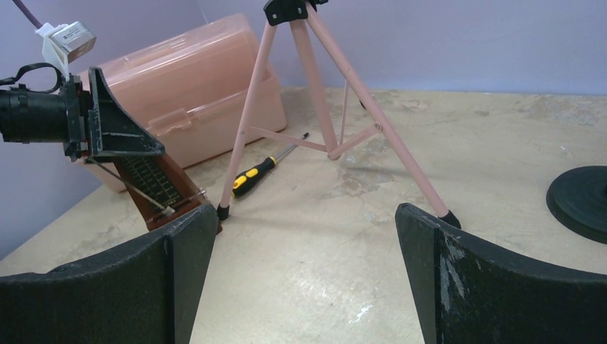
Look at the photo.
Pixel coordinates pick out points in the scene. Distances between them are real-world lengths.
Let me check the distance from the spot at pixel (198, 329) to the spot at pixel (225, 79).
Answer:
0.405 meters
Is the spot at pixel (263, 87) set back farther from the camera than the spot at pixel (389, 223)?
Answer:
Yes
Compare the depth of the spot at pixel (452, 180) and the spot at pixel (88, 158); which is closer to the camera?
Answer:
The spot at pixel (88, 158)
